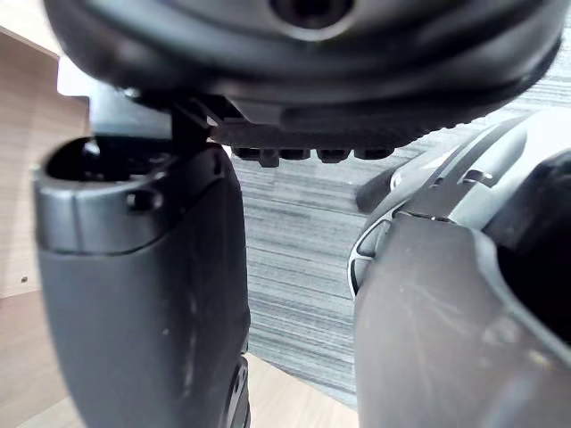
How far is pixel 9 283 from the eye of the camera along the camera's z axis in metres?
0.526

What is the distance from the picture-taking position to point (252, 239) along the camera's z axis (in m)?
0.624

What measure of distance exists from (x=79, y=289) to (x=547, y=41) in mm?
88

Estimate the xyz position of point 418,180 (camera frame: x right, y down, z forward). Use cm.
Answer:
(5.4, -1.7, 11.5)

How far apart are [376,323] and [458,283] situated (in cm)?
2.4

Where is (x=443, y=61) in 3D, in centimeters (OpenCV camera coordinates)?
(2.4, -2.5, 4.3)

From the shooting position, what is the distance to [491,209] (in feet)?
0.237

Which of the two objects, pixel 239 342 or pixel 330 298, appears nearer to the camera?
pixel 239 342

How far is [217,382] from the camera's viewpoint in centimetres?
7.3

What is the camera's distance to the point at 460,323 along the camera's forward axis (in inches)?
1.95

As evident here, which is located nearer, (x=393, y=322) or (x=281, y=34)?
(x=281, y=34)

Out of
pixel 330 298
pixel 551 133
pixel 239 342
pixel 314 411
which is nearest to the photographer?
pixel 239 342

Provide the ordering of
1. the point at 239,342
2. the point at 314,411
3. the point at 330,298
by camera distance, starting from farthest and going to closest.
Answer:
the point at 330,298
the point at 314,411
the point at 239,342

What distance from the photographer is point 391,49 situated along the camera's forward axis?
0.041 metres

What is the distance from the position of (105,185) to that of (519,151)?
0.341 feet

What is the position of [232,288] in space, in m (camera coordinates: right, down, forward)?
(-0.016, 0.019, 0.073)

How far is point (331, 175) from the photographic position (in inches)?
22.79

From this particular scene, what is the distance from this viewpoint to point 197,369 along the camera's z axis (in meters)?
0.063

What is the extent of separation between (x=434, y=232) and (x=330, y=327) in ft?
1.822

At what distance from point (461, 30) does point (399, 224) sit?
0.201ft

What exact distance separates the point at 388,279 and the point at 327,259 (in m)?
0.511

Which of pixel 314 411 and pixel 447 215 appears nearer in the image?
pixel 447 215

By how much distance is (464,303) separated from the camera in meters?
0.051
